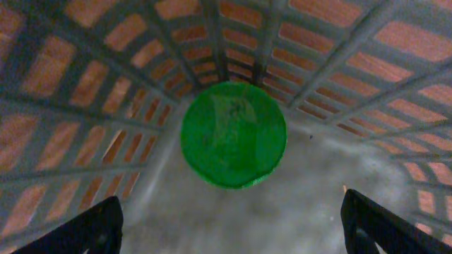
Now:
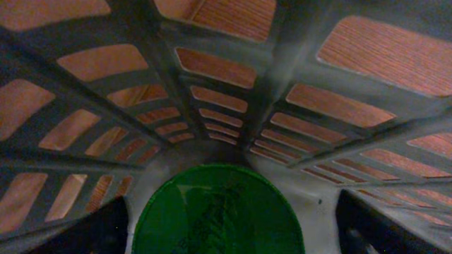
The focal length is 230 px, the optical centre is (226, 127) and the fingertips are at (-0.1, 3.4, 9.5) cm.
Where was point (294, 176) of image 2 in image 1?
[293, 115]
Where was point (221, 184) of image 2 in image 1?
[238, 94]
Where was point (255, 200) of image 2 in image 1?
[261, 102]
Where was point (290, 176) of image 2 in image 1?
[289, 115]
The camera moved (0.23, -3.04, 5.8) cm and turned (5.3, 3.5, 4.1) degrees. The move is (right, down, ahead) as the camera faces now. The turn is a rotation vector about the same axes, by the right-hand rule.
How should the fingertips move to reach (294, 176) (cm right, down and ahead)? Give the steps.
In image 1: (293, 115)
Lens distortion: small
Without the rotation = (293, 115) rotated by (-5.3, -3.5, -4.1) degrees = (278, 132)
Disparity in y = 132 - 176 = -44 px
Pixels from centre = 132 - 127 = 5 px
Depth = (focal length × move down - pixels from centre × move ahead) / disparity = (230 × (-3.04) - 5 × 5.8) / (-44) = (-699.2 - 29) / (-44) = -728.2 / (-44) = 16.6 cm
Right of the camera = (x - centre x) × depth / focal length = (294 - 226) × 16.6 / 230 = 4.9 cm
Down from the camera = (y - centre y) × depth / focal length = (176 - 127) × 16.6 / 230 = 3.5 cm
From the fingertips = (right, down, depth) - fingertips = (4.9, 3.5, 16.6) - (-0.1, 3.4, 9.5) = (5.0, 0.1, 7.1) cm
Would the fingertips close on that exact spot? no
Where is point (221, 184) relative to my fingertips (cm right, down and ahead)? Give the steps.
In image 1: (238, 94)
Lens distortion: small
Without the rotation = (238, 94) rotated by (-5.3, -3.5, -4.1) degrees = (222, 115)
Disparity in y = 115 - 184 = -69 px
Pixels from centre = 115 - 127 = -12 px
Depth = (focal length × move down - pixels from centre × move ahead) / disparity = (230 × (-3.04) - (-12) × 5.8) / (-69) = (-699.2 - (-69.6)) / (-69) = -629.6 / (-69) = 9.1 cm
Right of the camera = (x - centre x) × depth / focal length = (221 - 226) × 9.1 / 230 = -0.2 cm
Down from the camera = (y - centre y) × depth / focal length = (184 - 127) × 9.1 / 230 = 2.3 cm
From the fingertips = (right, down, depth) - fingertips = (-0.2, 2.3, 9.1) - (-0.1, 3.4, 9.5) = (-0.1, -1.1, -0.4) cm
Would the fingertips close on that exact spot? maybe
